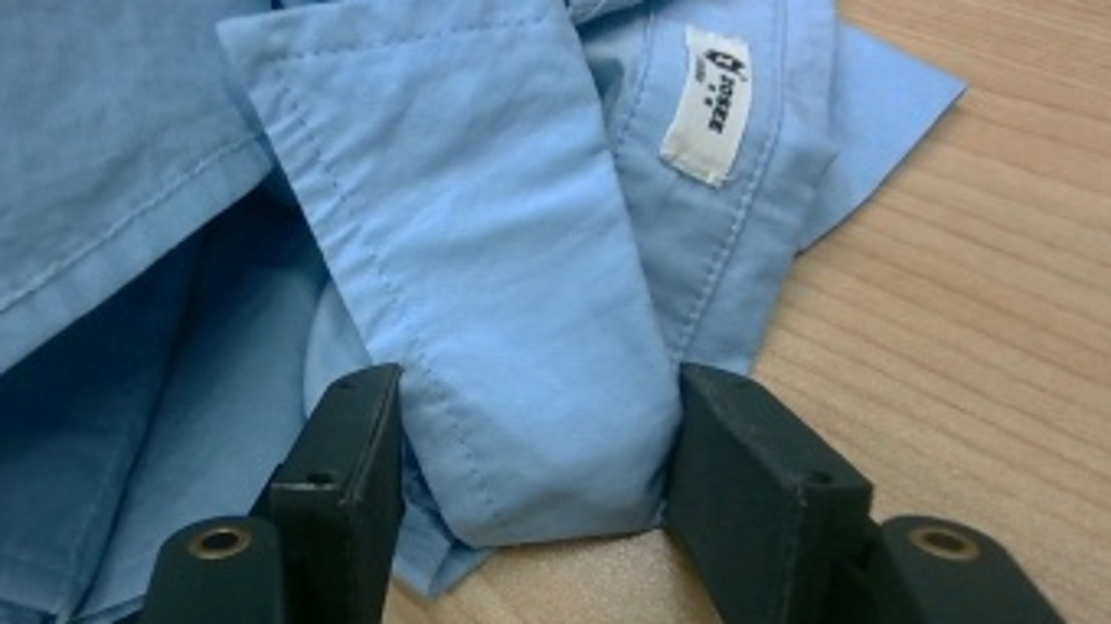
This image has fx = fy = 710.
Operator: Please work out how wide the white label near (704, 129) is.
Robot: Roughly 1.2 centimeters
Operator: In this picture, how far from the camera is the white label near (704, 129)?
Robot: Roughly 12.6 centimeters
